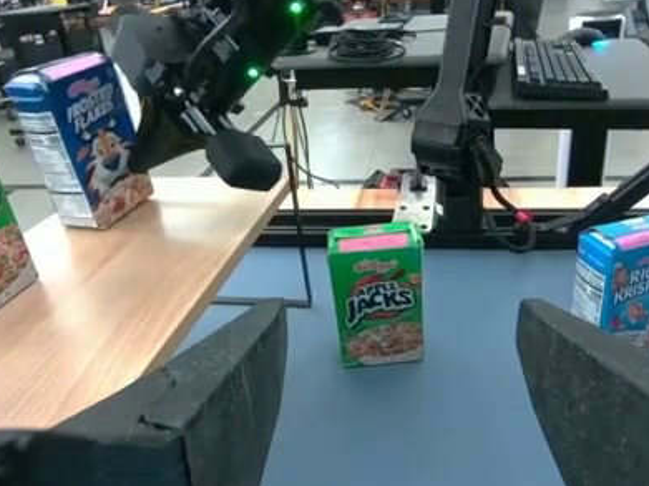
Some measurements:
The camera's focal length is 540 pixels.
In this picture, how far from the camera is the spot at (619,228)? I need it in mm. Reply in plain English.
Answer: The range from the camera to the spot at (619,228) is 397 millimeters.
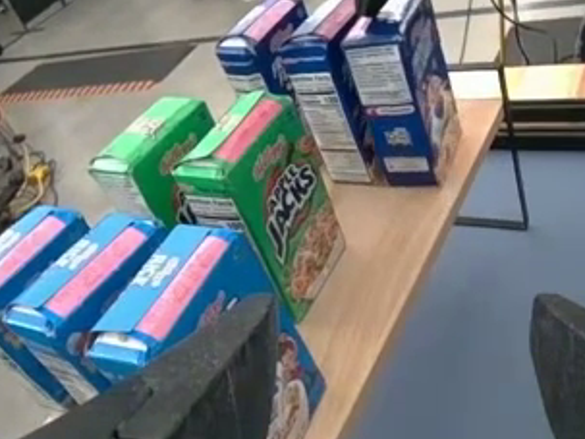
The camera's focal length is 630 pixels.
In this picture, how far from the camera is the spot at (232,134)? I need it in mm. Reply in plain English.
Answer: The range from the camera to the spot at (232,134) is 348 millimeters.
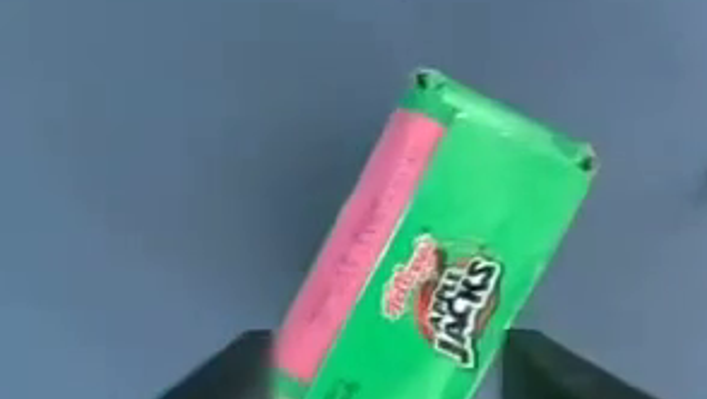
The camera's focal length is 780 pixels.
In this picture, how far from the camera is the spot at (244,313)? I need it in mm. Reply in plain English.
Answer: The range from the camera to the spot at (244,313) is 277 millimeters.
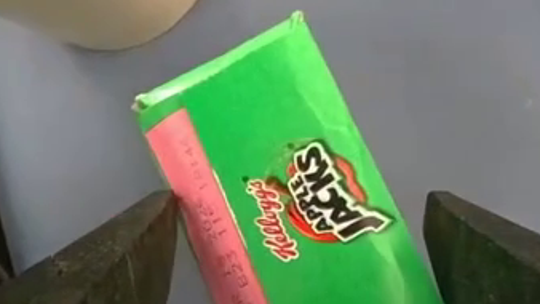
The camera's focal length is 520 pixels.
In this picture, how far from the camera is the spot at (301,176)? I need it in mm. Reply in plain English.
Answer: The range from the camera to the spot at (301,176) is 105 millimeters.
